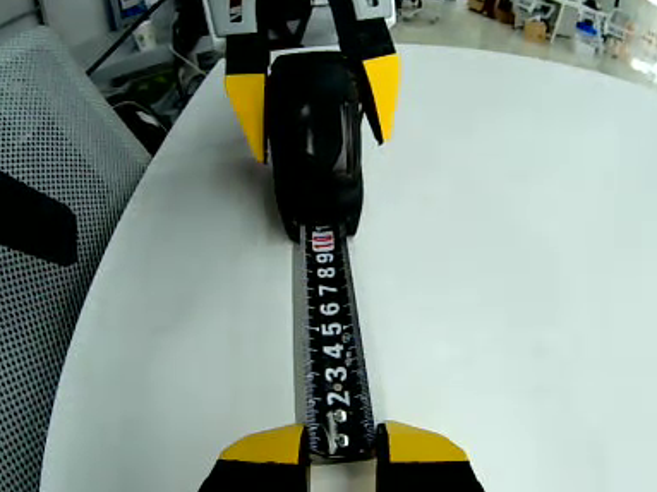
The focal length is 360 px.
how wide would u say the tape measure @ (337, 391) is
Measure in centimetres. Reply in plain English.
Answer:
The breadth of the tape measure @ (337, 391) is about 2.2 centimetres.
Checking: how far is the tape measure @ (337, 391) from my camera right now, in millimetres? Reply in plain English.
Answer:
Relative to the camera, the tape measure @ (337, 391) sits at a depth of 126 millimetres.
